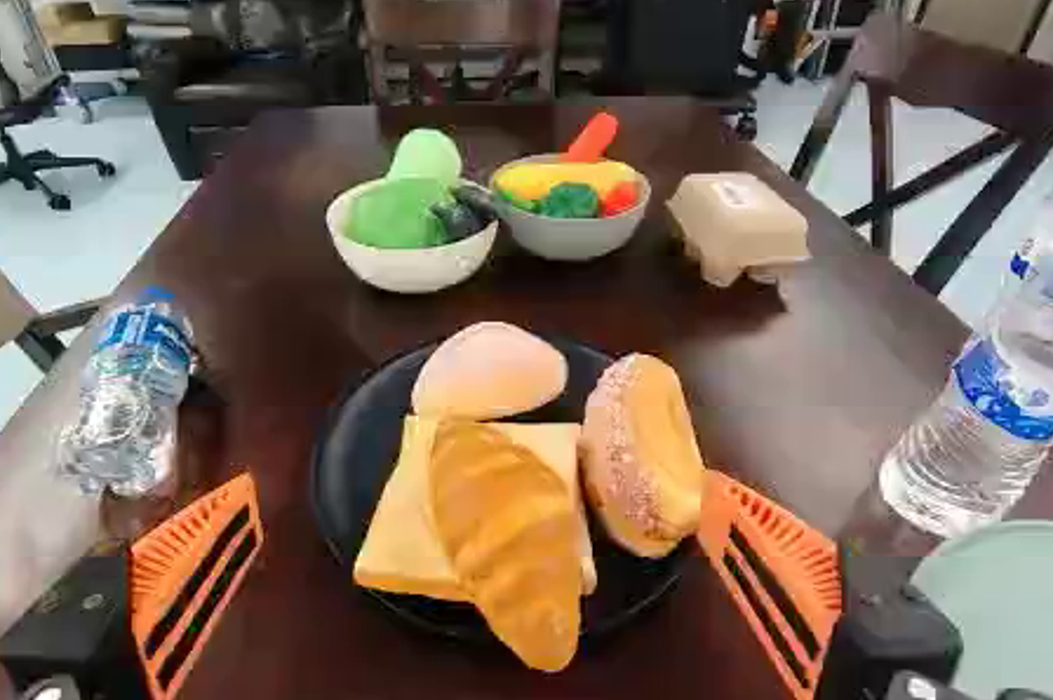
**Question:** From the viewpoint of someone looking back toward the camera, is the bread slice @ [400, 560] right of the round bun @ [640, 459]?
**Answer:** yes

**Question:** If a wiper moved leftward across the whole photo, which would it pass later, the round bun @ [640, 459] or the bread slice @ [400, 560]?
**Answer:** the bread slice

